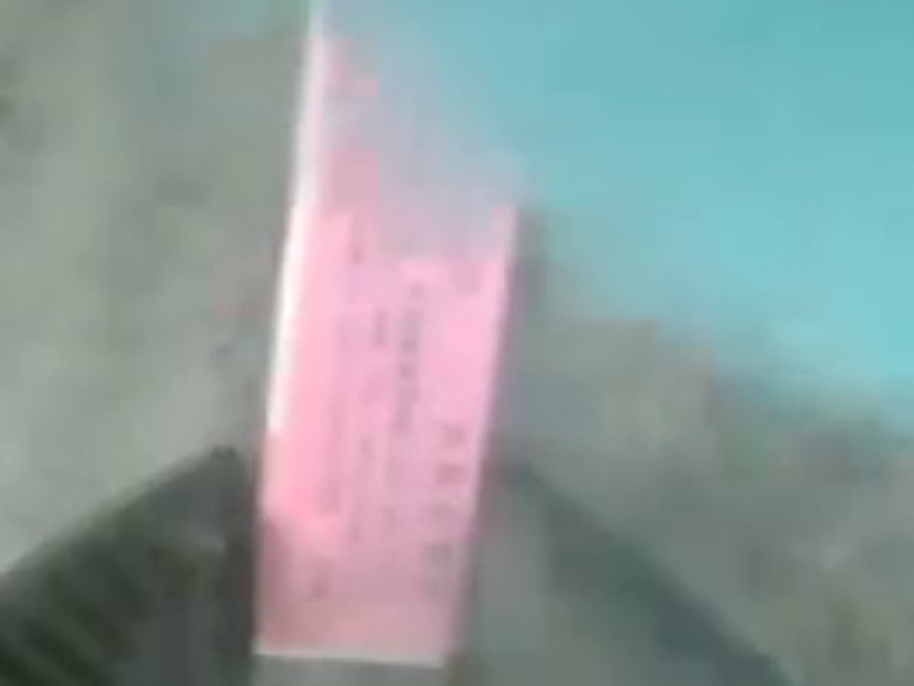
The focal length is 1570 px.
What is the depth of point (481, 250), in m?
0.115
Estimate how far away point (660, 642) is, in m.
0.108
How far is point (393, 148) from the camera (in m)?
0.114
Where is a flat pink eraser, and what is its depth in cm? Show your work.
Pixel: (386, 372)
Edges: (356, 659), (414, 116)
Apparent size = sqrt((414 - 356)**2 + (659 - 116)**2) = 546 px
True size ~ 4.3 cm
Depth = focal length * true size / apparent size = 1570 * 4.3 / 546 = 12.4 cm
